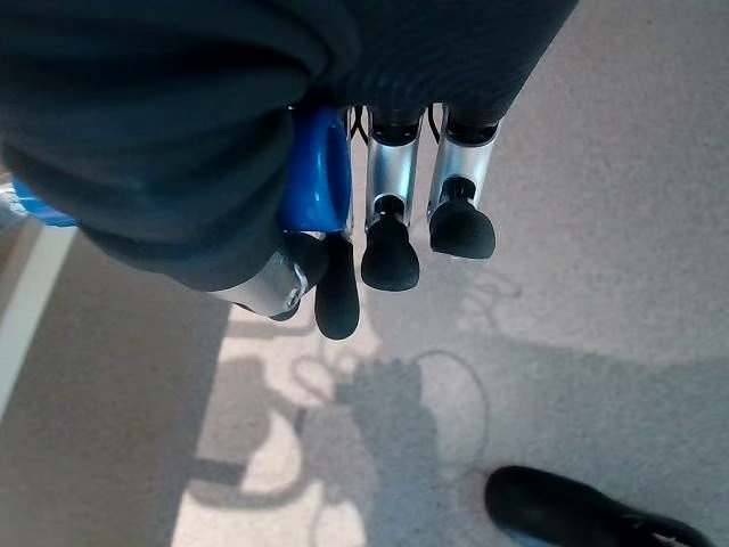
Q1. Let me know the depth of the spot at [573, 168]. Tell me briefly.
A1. 464 mm.

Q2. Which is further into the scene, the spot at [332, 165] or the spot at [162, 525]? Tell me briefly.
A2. It's the spot at [162, 525].

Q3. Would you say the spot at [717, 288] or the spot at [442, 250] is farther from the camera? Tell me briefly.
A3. The spot at [717, 288], it's more distant.

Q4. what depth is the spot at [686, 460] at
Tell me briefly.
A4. Roughly 368 mm from the viewpoint.

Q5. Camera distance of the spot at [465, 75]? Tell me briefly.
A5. Looks like 88 mm.

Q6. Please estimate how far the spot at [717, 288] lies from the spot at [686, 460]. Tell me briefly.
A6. Straight line: 193 mm.

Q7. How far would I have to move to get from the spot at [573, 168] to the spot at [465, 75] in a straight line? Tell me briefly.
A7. Best guess: 471 mm.

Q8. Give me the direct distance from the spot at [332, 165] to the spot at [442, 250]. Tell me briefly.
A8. Best guess: 54 mm.

